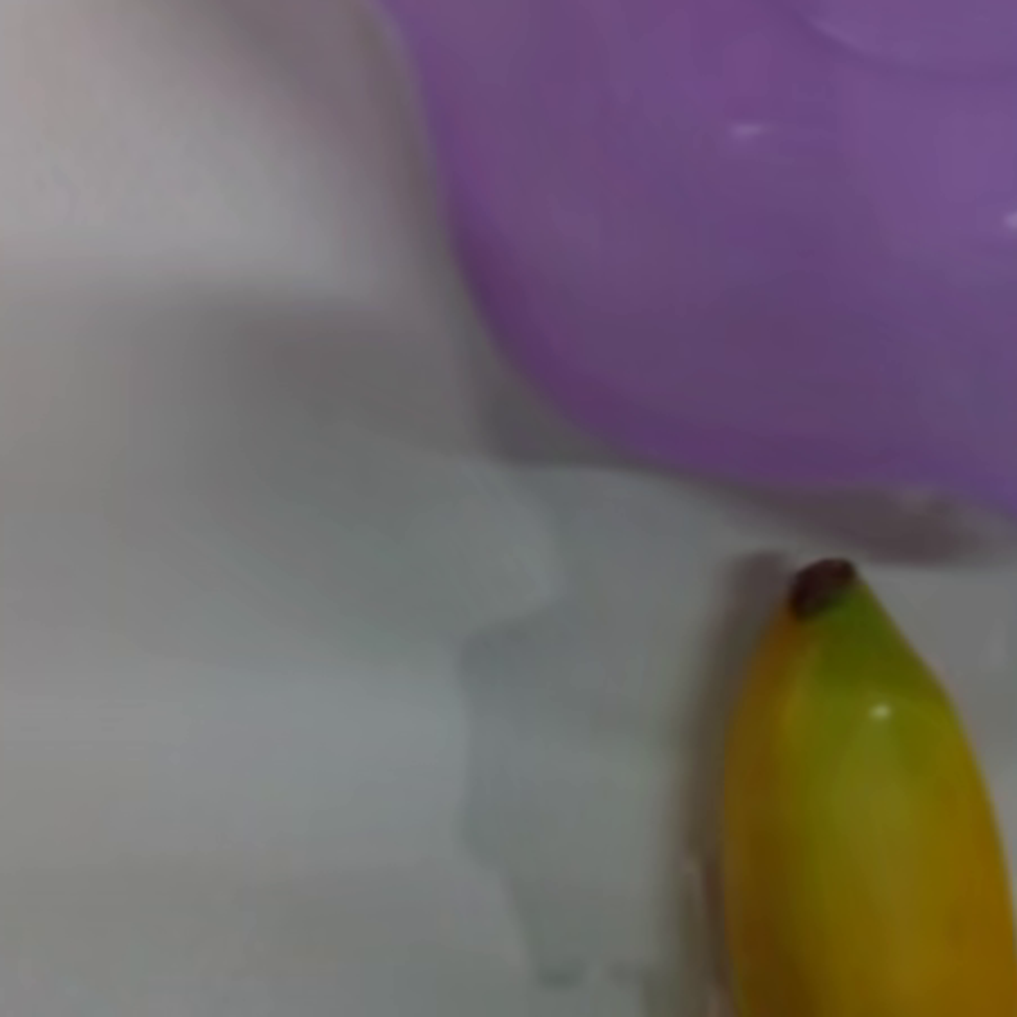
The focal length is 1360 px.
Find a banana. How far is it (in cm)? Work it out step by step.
Pixel: (862, 858)
Edge pixels: (723, 808), (985, 782)
Size in pixels = √((985 − 723)² + (808 − 782)²) = 263 px
Physical size ≈ 3.6 cm
Distance from the camera = focal length × physical size / size in pixels = 1360 × 3.6 / 263 = 18.6 cm
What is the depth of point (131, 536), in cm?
18.8
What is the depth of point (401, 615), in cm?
19.7
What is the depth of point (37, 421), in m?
0.184
